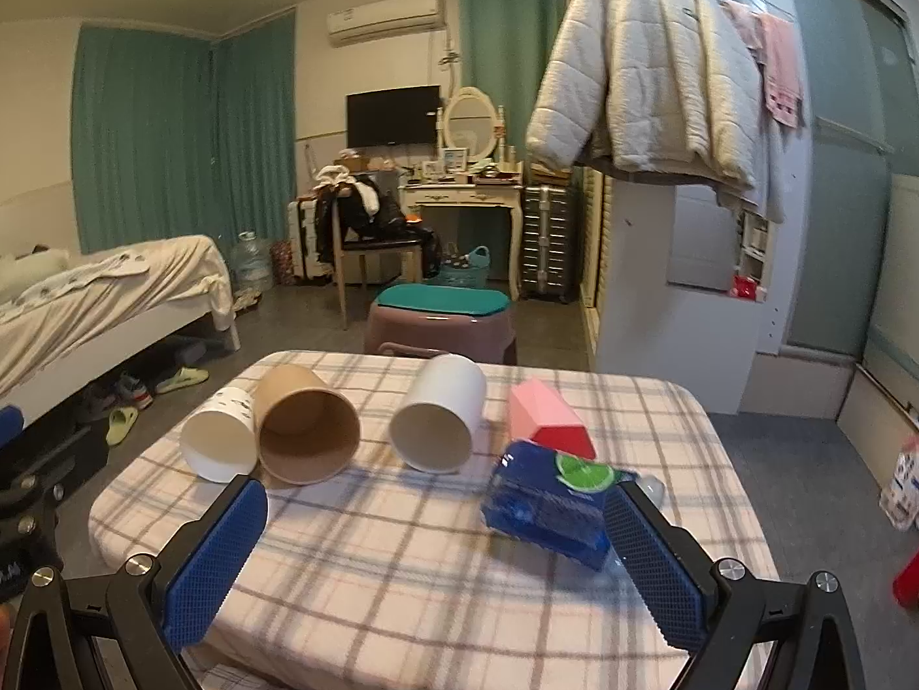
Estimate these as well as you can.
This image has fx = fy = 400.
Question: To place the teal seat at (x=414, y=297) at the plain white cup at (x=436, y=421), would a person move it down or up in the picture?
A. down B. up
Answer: A. down

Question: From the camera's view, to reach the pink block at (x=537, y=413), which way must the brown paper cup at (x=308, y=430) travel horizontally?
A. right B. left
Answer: A. right

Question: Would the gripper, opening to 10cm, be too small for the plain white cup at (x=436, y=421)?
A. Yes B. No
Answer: B. No

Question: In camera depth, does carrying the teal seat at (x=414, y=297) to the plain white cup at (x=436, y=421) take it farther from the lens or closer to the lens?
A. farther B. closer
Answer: B. closer

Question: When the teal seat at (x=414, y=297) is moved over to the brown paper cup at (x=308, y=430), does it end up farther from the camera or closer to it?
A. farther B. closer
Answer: B. closer

